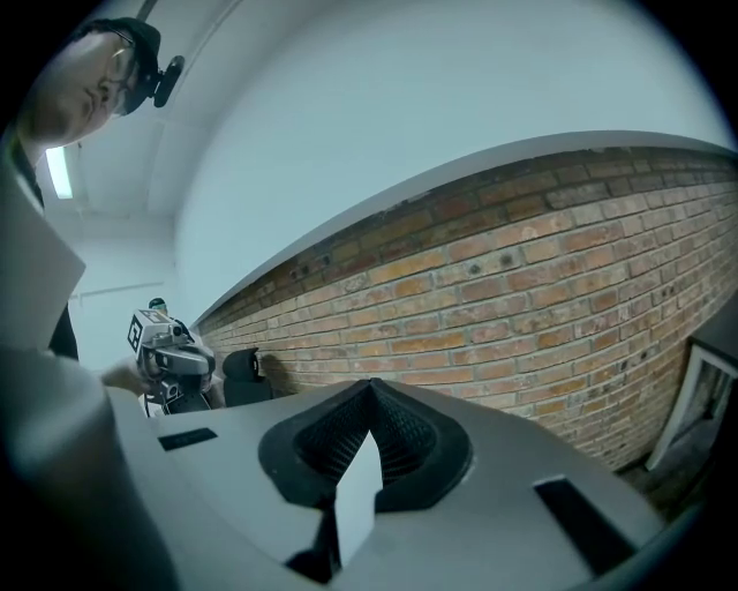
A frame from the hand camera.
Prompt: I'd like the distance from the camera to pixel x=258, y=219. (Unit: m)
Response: Roughly 0.565 m.

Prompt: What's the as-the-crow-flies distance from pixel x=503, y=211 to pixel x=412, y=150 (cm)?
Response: Looks like 27.6 cm.

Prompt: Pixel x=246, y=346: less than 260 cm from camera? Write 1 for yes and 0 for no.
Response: 1

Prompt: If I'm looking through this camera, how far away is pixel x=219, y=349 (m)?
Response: Around 1.402 m.

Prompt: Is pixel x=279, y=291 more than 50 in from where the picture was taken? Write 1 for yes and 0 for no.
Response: 0

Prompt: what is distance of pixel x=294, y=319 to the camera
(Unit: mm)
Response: It's about 754 mm away.

